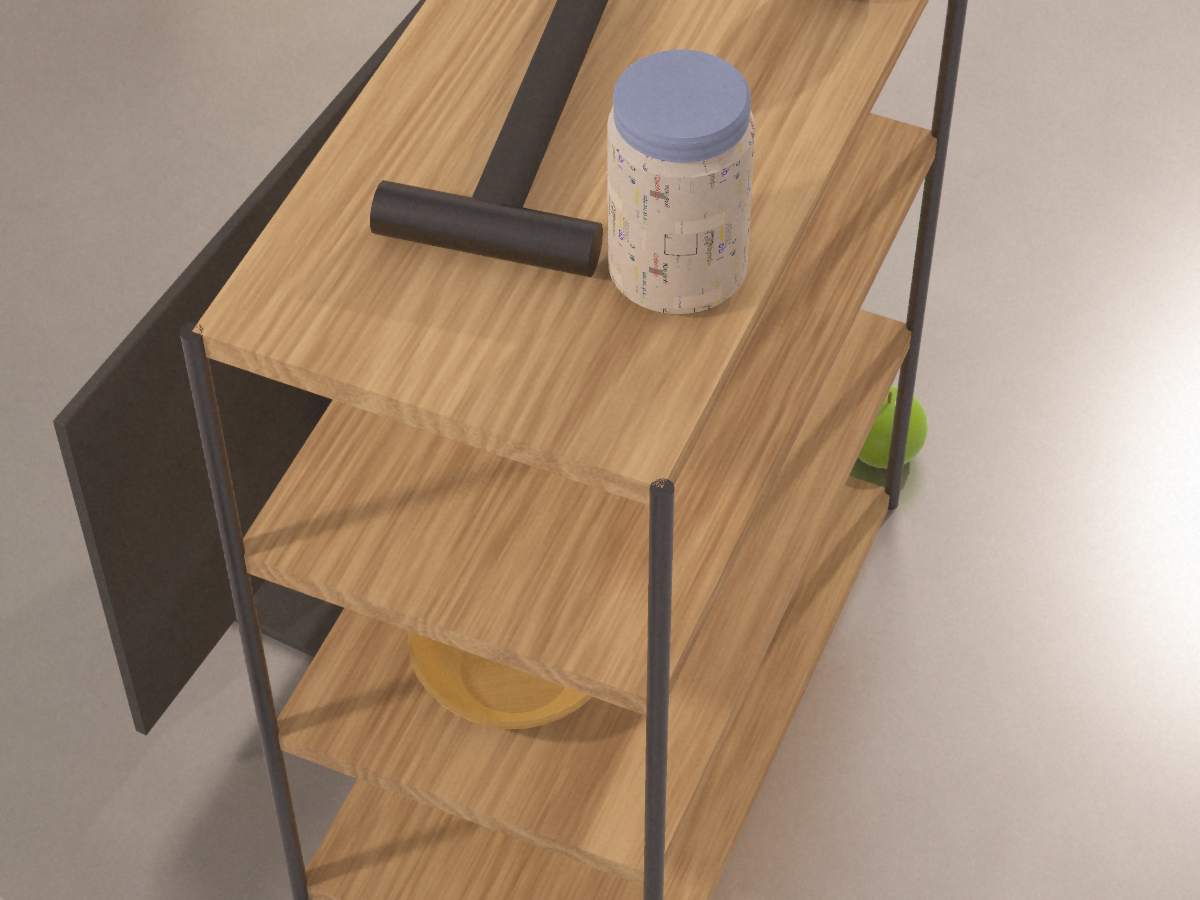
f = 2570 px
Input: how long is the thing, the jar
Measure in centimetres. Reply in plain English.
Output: That's around 13 centimeters.
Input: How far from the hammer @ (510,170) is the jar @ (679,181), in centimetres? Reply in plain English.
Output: I get 13 centimeters.
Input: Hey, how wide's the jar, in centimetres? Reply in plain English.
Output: It's about 7 centimeters across.
